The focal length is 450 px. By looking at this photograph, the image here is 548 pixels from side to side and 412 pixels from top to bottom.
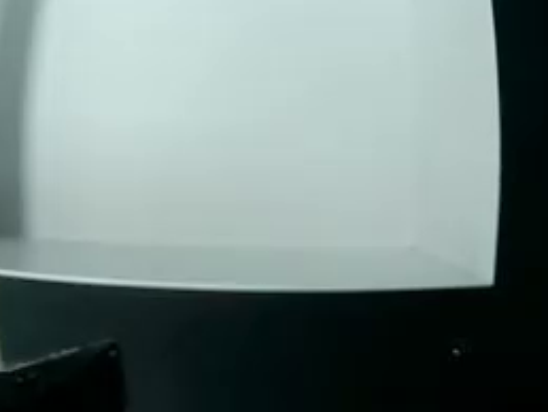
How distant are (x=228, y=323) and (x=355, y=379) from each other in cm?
11.5

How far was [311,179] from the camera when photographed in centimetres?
34.5

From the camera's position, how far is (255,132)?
1.129ft

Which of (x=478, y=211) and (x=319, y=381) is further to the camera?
(x=319, y=381)

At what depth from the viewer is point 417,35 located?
32.6 cm

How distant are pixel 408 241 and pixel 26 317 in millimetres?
337

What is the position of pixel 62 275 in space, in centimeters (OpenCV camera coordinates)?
(-10.6, 3.5, 20.7)

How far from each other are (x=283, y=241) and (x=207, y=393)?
14.6 cm

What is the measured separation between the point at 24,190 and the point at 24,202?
11mm

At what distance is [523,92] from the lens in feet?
1.117

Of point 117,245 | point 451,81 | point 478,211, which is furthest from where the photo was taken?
point 117,245

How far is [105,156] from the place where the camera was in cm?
34.7

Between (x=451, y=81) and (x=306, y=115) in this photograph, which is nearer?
(x=451, y=81)

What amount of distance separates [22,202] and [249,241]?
0.667 feet

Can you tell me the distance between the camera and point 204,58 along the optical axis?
0.342m

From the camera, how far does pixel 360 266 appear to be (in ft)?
0.891

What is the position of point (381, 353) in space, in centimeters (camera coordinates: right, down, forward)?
(8.8, 12.2, 35.0)

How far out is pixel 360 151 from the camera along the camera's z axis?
1.128 ft

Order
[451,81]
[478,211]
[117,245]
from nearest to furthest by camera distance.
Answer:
[478,211]
[451,81]
[117,245]

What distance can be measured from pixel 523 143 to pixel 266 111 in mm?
221

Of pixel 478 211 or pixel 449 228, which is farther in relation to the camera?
pixel 449 228

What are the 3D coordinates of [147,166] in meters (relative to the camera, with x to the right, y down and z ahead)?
(-0.100, -0.031, 0.347)

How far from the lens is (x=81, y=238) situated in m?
0.350
